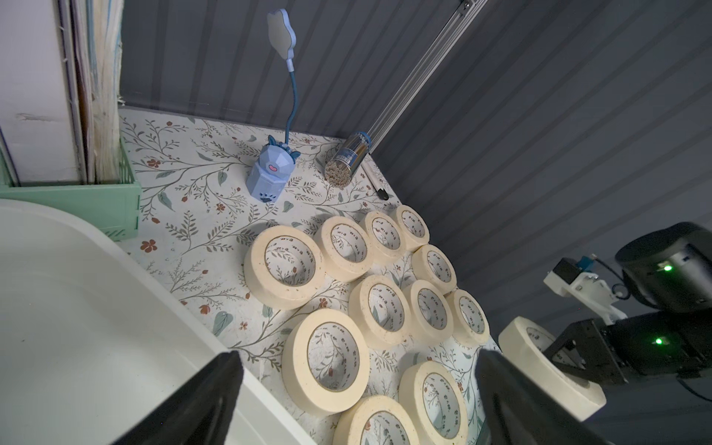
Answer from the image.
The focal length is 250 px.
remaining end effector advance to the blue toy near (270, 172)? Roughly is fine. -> approximately 0.34 metres
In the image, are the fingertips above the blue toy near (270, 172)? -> no
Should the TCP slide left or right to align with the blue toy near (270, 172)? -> left
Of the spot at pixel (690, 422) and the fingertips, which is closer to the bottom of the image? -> the spot at pixel (690, 422)
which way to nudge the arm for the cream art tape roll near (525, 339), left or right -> right
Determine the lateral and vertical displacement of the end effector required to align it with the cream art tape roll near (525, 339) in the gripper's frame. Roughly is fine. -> right 0.23 metres, down 0.20 metres
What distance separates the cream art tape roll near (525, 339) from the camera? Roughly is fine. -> approximately 0.34 metres
